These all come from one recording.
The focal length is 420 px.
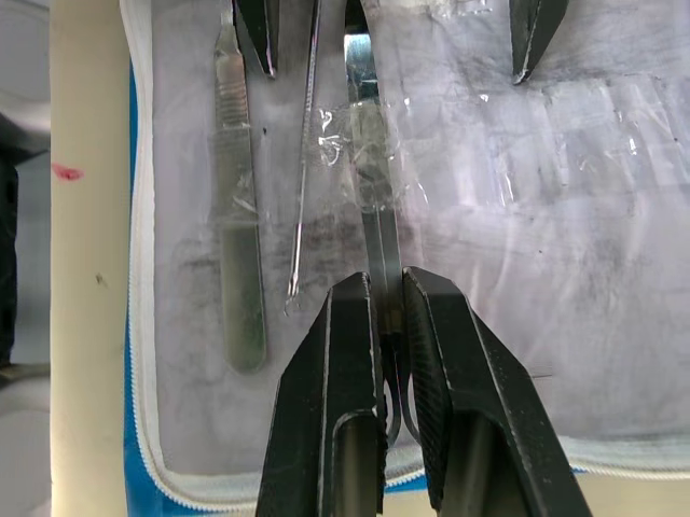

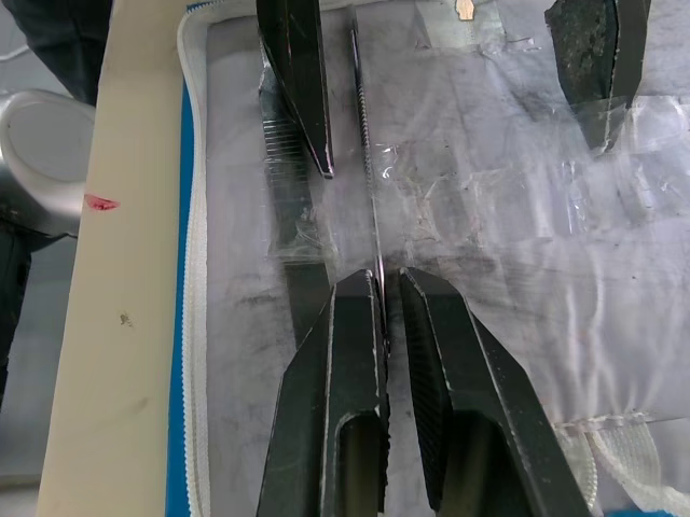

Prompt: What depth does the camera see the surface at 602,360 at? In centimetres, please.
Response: 9.3 cm.

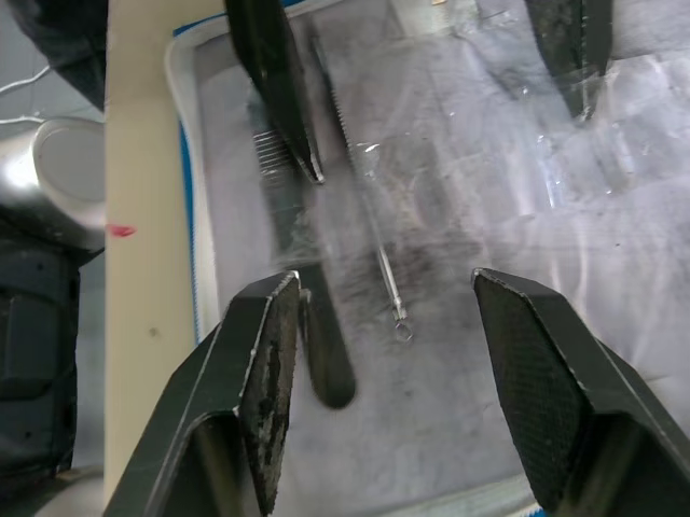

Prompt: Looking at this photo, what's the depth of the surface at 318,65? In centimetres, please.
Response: 13.5 cm.

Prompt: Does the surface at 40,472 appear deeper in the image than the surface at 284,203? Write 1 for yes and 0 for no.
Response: 1

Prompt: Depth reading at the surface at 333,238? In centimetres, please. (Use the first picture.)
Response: 11.4 cm.

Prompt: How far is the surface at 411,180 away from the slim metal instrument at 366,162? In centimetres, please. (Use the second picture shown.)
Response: 1.3 cm.

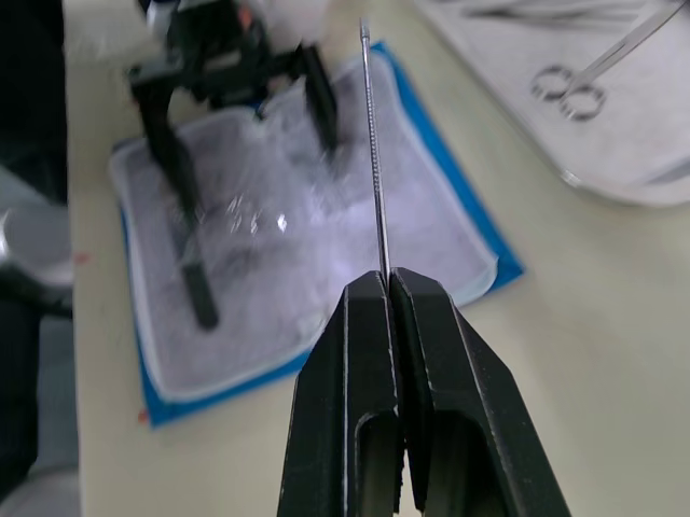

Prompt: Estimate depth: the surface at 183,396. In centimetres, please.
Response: 18.5 cm.

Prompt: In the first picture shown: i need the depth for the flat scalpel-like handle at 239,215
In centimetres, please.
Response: 11.6 cm.

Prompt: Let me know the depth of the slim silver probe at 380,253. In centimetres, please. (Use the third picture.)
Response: 11.1 cm.

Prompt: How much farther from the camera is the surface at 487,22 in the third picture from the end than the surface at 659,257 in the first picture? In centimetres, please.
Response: 2.5 cm.

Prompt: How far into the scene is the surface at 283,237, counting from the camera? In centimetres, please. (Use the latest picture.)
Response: 21.7 cm.

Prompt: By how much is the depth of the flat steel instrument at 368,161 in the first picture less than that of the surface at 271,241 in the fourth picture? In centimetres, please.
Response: 10.0 cm.

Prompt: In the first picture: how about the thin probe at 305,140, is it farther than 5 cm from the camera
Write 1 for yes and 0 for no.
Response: 1

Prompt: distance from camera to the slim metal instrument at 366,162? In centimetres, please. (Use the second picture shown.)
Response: 11.4 cm.

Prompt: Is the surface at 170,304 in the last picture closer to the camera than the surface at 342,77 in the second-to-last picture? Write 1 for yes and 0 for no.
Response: 0

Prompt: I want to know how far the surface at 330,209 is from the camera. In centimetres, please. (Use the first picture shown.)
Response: 11.5 cm.

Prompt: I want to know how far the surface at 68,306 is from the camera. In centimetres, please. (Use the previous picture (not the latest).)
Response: 26.4 cm.

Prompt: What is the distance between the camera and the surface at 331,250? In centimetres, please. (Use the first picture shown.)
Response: 11.3 cm.

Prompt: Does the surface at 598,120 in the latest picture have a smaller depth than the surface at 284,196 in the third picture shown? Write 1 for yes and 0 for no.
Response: 0

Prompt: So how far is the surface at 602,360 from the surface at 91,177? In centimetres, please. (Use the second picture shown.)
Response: 14.0 cm.

